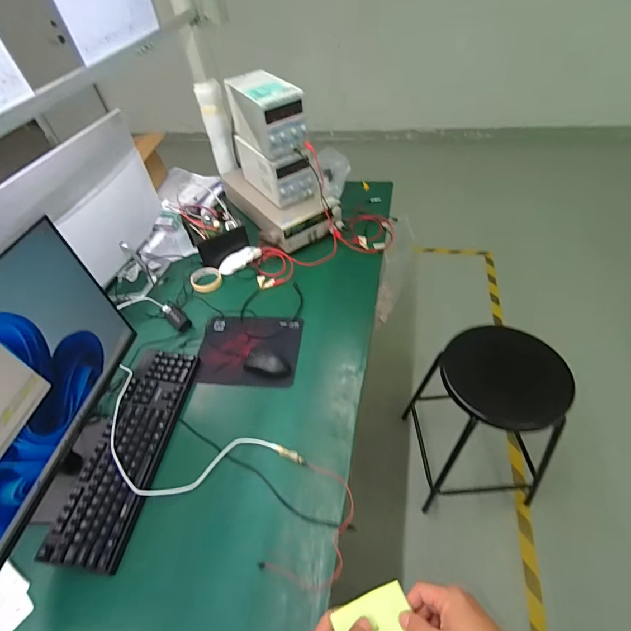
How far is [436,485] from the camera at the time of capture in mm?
1180

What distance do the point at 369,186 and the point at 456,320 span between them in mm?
1053

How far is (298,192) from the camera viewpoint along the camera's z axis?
3.699 ft

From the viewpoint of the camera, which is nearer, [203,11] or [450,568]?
[203,11]

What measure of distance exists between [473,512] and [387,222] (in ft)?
3.35

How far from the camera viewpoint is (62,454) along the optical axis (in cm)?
64.7

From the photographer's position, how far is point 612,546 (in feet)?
6.00

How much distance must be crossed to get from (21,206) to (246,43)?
0.89 meters

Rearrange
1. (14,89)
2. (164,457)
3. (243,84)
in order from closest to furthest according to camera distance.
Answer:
(14,89) < (164,457) < (243,84)

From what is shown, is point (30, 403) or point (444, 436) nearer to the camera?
point (30, 403)

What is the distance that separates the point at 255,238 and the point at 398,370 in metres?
0.83

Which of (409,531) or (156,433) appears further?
(409,531)

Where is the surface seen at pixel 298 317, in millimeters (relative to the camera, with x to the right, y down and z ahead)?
(-46, 4, 981)

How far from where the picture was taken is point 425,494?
1349mm

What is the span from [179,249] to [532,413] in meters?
1.22

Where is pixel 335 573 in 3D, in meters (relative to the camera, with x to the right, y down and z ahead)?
(0.032, 0.416, 0.586)

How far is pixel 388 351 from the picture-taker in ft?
5.17

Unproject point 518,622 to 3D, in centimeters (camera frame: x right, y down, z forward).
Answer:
(59.6, 90.1, 107.2)

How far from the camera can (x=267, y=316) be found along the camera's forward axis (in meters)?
0.99

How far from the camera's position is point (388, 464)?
138.7 centimetres

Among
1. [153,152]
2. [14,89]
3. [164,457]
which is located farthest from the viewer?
[153,152]

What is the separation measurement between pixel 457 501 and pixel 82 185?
151.0cm

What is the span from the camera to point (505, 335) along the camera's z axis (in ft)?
3.34
